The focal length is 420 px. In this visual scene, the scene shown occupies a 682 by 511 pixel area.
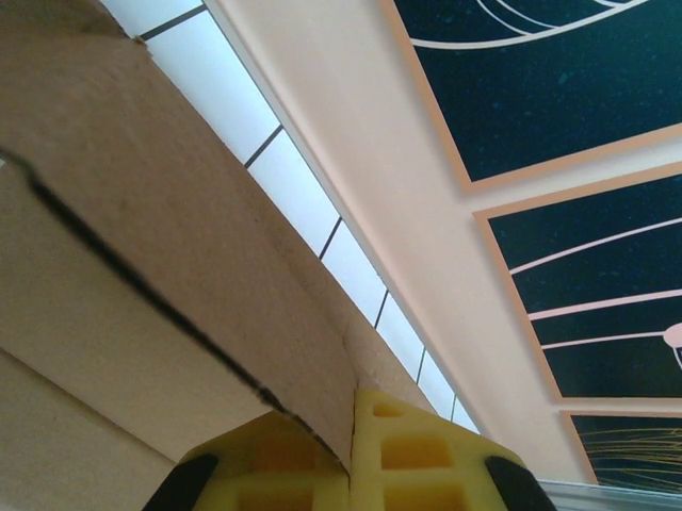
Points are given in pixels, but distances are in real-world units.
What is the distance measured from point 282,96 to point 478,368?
41.9 centimetres

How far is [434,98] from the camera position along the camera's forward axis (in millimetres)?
337

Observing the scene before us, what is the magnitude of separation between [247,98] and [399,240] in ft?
0.687

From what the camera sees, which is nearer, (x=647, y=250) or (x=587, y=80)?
(x=587, y=80)

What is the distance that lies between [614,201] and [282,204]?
10.81 inches

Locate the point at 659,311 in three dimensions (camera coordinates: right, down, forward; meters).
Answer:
(0.313, 0.052, 0.409)

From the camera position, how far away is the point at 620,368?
478 mm

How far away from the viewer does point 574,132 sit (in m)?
0.322

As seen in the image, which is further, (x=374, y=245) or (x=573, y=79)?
(x=374, y=245)

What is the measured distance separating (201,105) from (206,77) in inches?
0.95

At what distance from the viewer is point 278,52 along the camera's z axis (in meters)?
0.347

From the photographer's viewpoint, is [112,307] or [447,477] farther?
[112,307]

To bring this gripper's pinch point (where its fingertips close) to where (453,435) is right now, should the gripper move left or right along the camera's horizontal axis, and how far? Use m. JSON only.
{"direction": "right", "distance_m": 0.018}

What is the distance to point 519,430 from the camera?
2.066ft

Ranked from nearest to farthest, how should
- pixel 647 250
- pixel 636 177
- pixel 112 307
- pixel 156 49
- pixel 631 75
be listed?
1. pixel 112 307
2. pixel 156 49
3. pixel 631 75
4. pixel 636 177
5. pixel 647 250

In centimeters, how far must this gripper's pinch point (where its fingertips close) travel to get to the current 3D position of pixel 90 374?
15.8

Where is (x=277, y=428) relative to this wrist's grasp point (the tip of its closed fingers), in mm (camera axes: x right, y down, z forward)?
(-12, -4, -20)

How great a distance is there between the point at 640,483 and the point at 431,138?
64.0cm

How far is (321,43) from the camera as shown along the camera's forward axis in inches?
13.15

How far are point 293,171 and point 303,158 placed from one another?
0.077 ft

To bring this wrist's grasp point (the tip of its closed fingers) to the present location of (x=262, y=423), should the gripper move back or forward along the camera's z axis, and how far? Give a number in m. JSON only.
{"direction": "back", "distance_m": 0.019}

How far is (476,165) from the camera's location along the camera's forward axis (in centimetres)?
36.5

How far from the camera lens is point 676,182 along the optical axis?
0.323 meters

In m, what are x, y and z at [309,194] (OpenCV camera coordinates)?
(-0.025, -0.055, 0.364)

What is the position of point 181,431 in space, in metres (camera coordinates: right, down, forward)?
(-0.087, 0.096, 0.231)

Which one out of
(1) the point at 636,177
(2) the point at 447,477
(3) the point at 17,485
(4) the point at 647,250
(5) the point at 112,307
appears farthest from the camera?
(4) the point at 647,250

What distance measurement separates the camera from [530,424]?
0.611m
